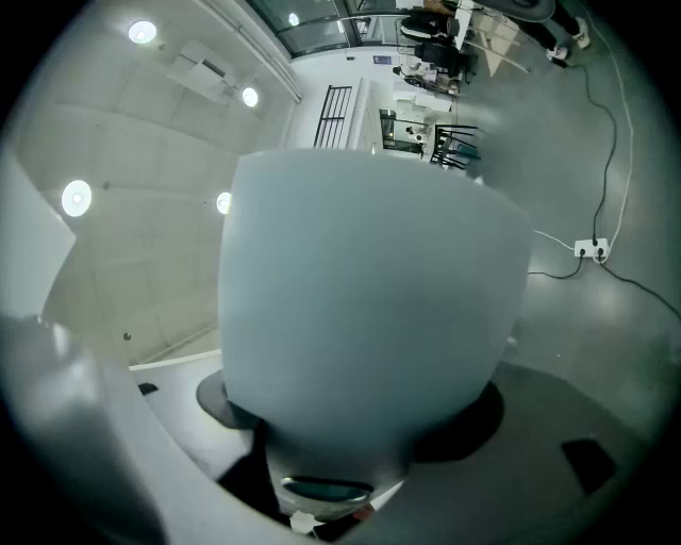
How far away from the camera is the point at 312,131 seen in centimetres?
192.9
